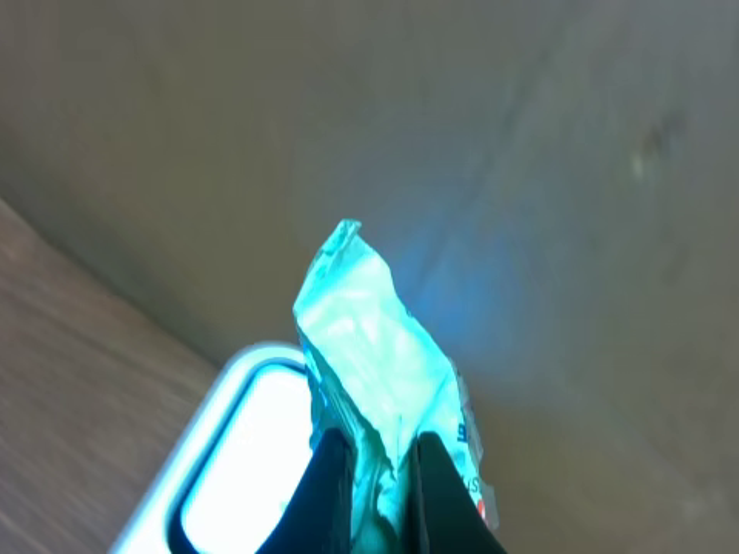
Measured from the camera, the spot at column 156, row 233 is 0.32 m away.
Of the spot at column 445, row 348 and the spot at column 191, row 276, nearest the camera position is the spot at column 445, row 348.
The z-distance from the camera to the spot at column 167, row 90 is 0.26 m.
